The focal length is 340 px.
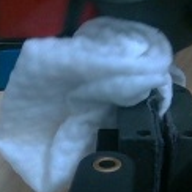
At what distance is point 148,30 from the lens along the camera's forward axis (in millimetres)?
77

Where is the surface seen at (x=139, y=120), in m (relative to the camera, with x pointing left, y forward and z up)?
(-0.011, 0.083, -0.006)

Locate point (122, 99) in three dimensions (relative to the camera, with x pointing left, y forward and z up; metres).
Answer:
(-0.006, 0.082, -0.001)

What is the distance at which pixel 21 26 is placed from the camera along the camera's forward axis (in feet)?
0.25

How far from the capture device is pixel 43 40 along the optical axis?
8.2 centimetres

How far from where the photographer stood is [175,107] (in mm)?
87

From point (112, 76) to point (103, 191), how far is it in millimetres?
25

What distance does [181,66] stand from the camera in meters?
0.19

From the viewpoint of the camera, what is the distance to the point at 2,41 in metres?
0.08

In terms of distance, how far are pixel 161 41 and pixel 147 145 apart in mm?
25

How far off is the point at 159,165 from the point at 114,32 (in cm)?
3.3

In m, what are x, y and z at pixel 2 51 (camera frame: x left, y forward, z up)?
(0.022, 0.081, 0.010)

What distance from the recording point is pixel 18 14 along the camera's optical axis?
0.07 metres

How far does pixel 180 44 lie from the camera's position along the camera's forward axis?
0.08 m

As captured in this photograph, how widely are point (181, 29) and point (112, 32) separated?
0.053 feet

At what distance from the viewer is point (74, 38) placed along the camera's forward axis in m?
0.08
